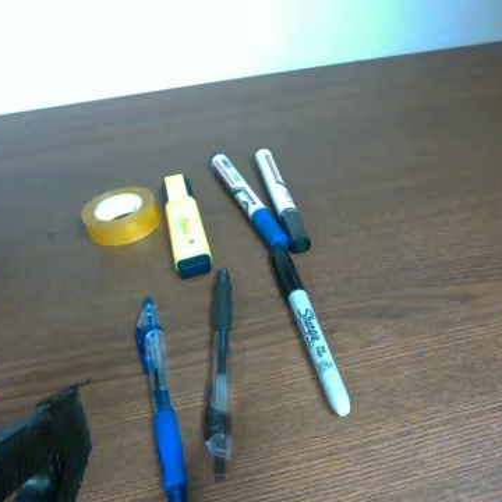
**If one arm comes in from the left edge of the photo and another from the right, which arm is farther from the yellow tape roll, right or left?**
Right

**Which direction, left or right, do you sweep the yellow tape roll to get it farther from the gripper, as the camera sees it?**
Left

